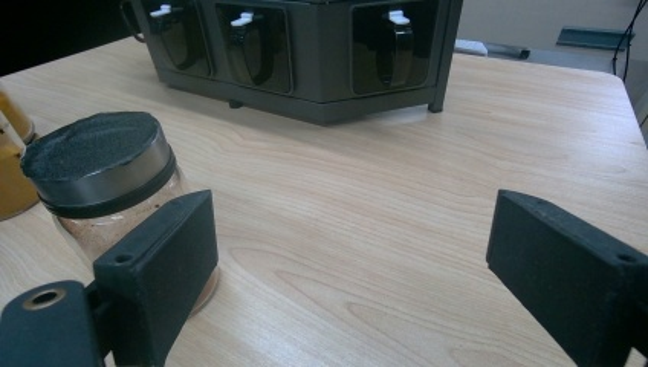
What's the distance to the black-lidded jar at column 107, row 184 from the camera position? In millimeters, please. Just the number.
126
Pixel column 387, row 256 — depth? In millimeters, please. Just the number.
212
Find the distance between pixel column 170, row 124 and the camera. In millimeters, please. Just the number.
362
what is distance of pixel column 439, row 272 to the camera
In millimeters, please. Just the number.
201
How far back from the lens is pixel column 237, row 63? In millimeters, please. Just the number.
317
Depth of pixel column 220, row 86 from the viewer? In millimeters, please. Just the number.
380
Estimate, in the real 3D scene, the distance from the black-lidded jar at column 107, row 184 to pixel column 170, row 124. In millimeters, please. Just the number.
259
How far does pixel column 595, row 133 lie from the point of view of this shot? In millimeters, please. Just the number.
317
